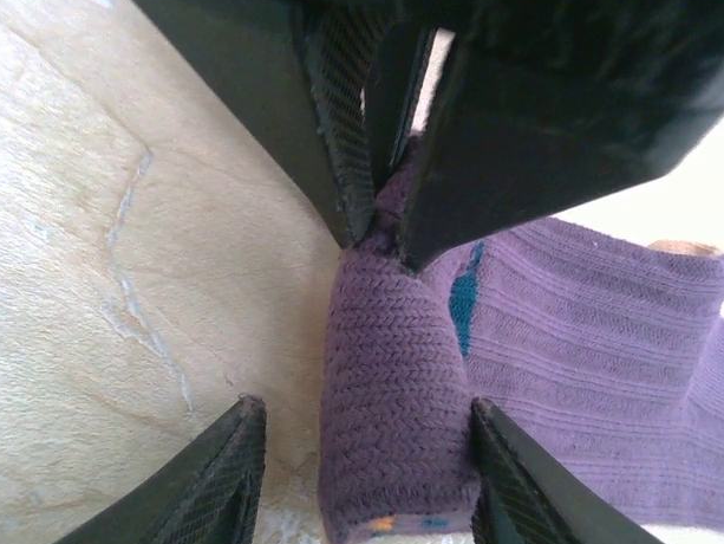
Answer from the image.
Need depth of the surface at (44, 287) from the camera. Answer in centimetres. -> Roughly 8.7 cm.
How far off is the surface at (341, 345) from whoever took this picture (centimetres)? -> Looks like 9.2 cm.
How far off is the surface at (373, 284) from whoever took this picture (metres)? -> Depth: 0.094 m.
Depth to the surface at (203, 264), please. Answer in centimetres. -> The surface at (203, 264) sits about 10.2 cm away.
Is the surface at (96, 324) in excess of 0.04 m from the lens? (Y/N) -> Y
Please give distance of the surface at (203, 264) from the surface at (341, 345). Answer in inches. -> About 1.4 in apart.
